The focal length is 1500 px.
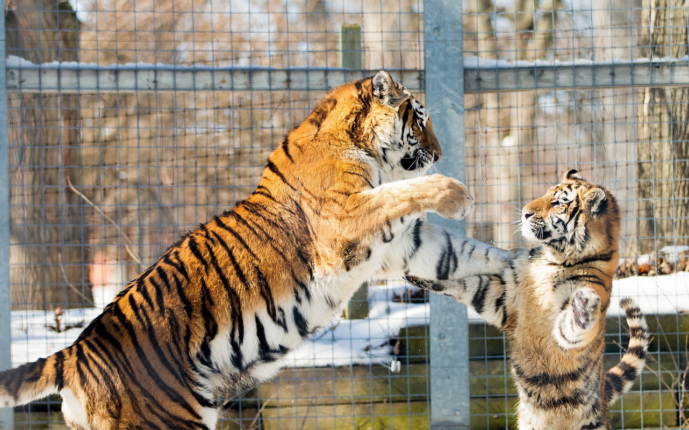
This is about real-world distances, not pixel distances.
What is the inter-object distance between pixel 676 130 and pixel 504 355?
3092mm

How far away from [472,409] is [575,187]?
2.94 metres

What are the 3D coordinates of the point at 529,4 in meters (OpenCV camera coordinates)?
(2.81, -3.21, 22.89)

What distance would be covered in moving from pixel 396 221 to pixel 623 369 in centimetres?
187

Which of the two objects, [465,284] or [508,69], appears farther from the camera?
[508,69]

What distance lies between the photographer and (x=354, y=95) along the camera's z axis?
6925mm

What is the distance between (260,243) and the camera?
6.54 meters

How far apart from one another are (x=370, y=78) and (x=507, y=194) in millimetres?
10076

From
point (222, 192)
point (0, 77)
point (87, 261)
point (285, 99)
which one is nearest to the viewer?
point (0, 77)

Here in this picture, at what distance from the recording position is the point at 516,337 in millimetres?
6857

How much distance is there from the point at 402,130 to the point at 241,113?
1299 centimetres

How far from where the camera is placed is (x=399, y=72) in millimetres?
8489

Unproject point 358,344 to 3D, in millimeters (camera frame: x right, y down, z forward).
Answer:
(94, 856, 9884)

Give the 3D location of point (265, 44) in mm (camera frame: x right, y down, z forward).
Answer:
(-847, -1833, 16234)

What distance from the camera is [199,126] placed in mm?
8129

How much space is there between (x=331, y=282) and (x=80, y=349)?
1135 millimetres

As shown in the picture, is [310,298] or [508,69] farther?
[508,69]

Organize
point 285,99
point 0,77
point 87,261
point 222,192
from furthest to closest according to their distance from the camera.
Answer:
point 222,192
point 87,261
point 285,99
point 0,77

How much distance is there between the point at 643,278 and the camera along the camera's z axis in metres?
10.3

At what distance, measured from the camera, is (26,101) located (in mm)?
14089

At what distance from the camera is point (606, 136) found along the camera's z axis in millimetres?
18328

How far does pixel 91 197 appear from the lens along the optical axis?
24011 millimetres
